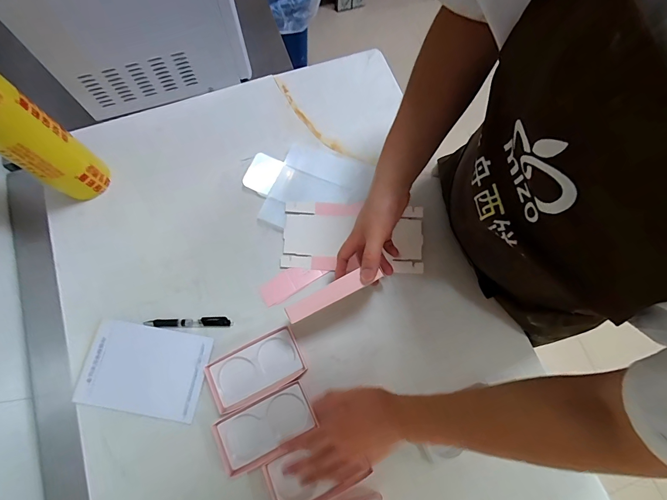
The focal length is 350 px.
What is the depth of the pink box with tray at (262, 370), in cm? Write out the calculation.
Edge pixels: (211, 394), (298, 348)
Real size across the view ≈ 15.5 cm
Size in the image = √((298 - 211)² + (394 - 348)²) = 98 px
Distance = focal length · real size / size in the image = 350 · 15.5 / 98 = 55.4 cm
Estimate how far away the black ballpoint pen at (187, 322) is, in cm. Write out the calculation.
Edge pixels: (143, 323), (231, 321)
Real size across the view ≈ 14.7 cm
Size in the image = √((231 - 143)² + (323 - 321)²) = 88 px
Distance = focal length · real size / size in the image = 350 · 14.7 / 88 = 58.5 cm
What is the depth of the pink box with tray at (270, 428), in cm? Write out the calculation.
Edge pixels: (220, 451), (310, 406)
Real size across the view ≈ 15.1 cm
Size in the image = √((310 - 220)² + (451 - 406)²) = 101 px
Distance = focal length · real size / size in the image = 350 · 15.1 / 101 = 52.3 cm
